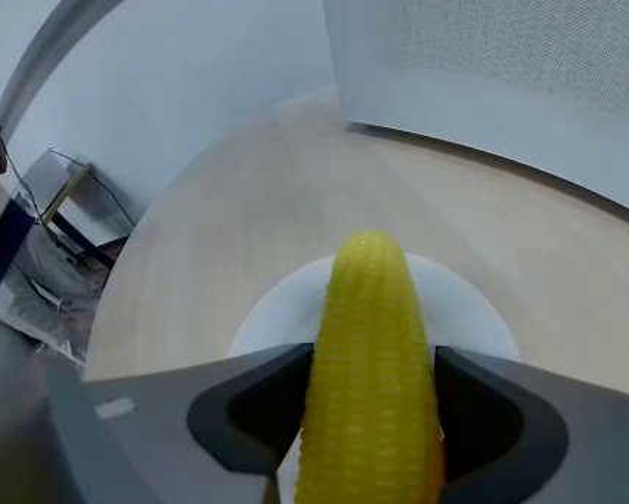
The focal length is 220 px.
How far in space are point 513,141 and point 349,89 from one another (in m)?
0.18

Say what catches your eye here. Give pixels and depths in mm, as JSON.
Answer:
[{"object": "corn cob", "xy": [365, 417], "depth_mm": 63}]

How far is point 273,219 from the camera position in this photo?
0.665 feet

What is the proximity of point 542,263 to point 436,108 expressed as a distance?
16.2 centimetres

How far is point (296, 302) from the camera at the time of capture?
0.13 m

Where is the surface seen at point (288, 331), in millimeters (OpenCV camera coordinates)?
(-16, 45, 128)

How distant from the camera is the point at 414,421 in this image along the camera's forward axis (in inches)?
2.36

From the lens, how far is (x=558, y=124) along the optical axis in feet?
0.29

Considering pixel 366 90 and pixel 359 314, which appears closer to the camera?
pixel 359 314

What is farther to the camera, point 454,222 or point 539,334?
point 454,222

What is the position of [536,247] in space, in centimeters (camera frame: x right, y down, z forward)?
(15.4, -0.1, 10.7)

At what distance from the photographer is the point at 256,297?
0.522 feet

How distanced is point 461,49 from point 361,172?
0.461 feet

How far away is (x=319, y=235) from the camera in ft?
0.57

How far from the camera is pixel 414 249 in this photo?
14.2 centimetres

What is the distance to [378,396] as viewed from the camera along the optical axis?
0.217ft

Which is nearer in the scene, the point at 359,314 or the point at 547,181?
the point at 359,314

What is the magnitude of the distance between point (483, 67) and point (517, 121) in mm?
53
